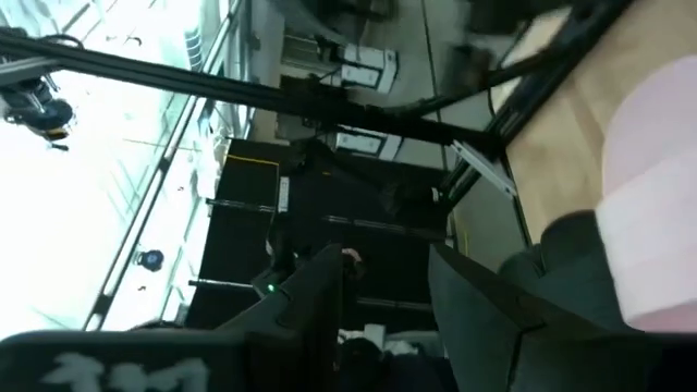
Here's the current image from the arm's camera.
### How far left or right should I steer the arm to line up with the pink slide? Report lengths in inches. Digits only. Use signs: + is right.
+6.0

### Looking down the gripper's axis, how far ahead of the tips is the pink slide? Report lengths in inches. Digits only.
3.3

